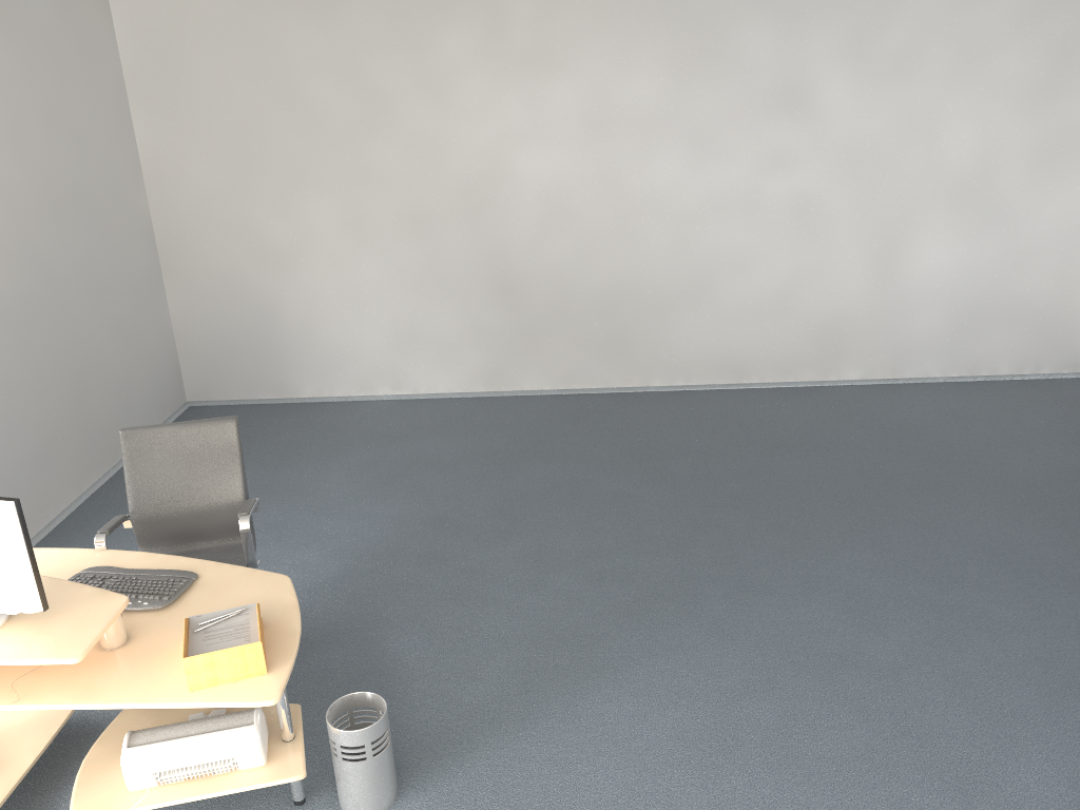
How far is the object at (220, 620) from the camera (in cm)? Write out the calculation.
Edge pixels: (195, 631), (246, 608)
Real span ≈ 17.7 cm
Apparent span = √((246 − 195)² + (631 − 608)²) = 56 px
Focal length ≈ 940 px
Depth = focal length × real span ÷ apparent span = 940 × 17.7 ÷ 56 = 297.1 cm
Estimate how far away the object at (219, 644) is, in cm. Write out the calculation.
Edge pixels: (182, 644), (264, 644)
Real span ≈ 25.2 cm
Apparent span = 264 − 182 = 82 px
Depth = focal length × real span ÷ apparent span = 940 × 25.2 ÷ 82 = 288.9 cm
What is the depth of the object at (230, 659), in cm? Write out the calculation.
Edge pixels: (182, 655), (264, 655)
Real span ≈ 25.6 cm
Apparent span = 264 − 182 = 82 px
Depth = focal length × real span ÷ apparent span = 940 × 25.6 ÷ 82 = 293.5 cm
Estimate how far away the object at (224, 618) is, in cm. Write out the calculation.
Edge pixels: (197, 628), (246, 607)
Real span ≈ 17.1 cm
Apparent span = √((246 − 197)² + (628 − 607)²) = 53 px
Depth = focal length × real span ÷ apparent span = 940 × 17.1 ÷ 53 = 303.3 cm
